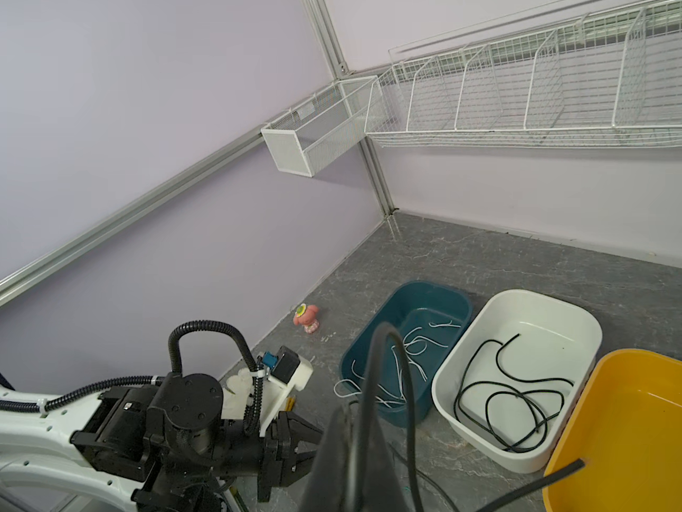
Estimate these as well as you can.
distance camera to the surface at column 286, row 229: 92.7 cm.
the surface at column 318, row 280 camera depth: 102.6 cm.
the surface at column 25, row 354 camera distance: 65.2 cm.
